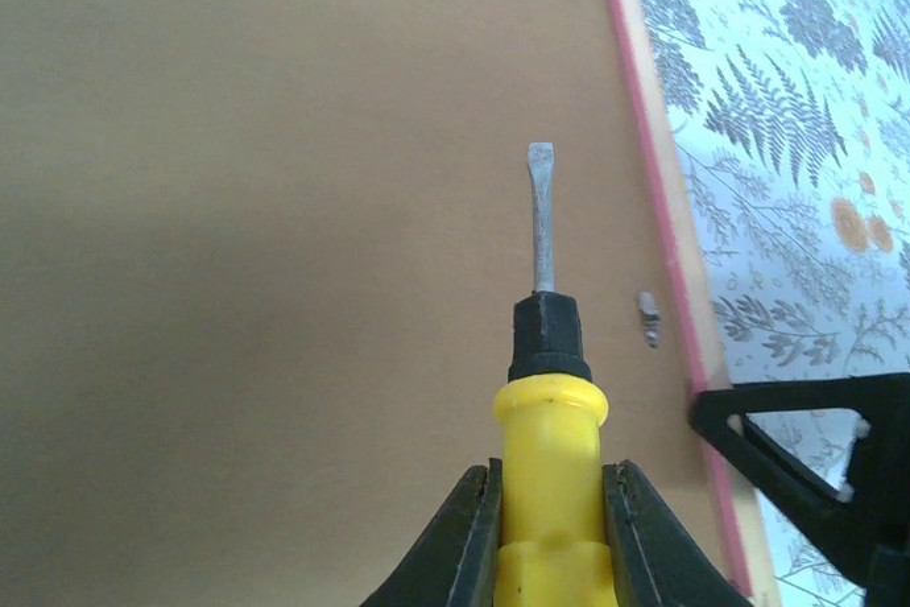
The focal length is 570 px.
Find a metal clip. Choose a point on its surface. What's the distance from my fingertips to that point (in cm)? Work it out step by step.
Where the fingertips would meet: at (551, 495), depth ≈ 9.5 cm
Metal clip: at (648, 309), depth ≈ 24.0 cm
Forward = object depth - fingertip depth = 24.0 - 9.5 = 14.5 cm
Right of the fingertips ≈ 4.3 cm
Down from the fingertips ≈ -2.6 cm
Total distance = sqrt(forward^2 + right^2 + down^2) = sqrt(14.5^2 + 4.3^2 + (-2.6)^2) = 15.3 cm
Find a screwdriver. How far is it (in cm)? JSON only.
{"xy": [551, 405], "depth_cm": 8.8}
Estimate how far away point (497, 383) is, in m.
0.19
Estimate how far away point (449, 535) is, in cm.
6.8
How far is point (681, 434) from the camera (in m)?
0.23
